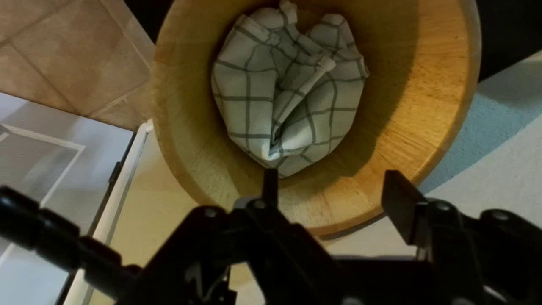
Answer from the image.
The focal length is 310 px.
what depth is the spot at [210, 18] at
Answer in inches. 10
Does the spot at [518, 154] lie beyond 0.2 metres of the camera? Yes.
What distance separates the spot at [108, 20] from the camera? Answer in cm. 97
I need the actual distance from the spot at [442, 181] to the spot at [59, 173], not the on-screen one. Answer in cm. 88
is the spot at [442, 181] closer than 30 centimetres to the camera No.
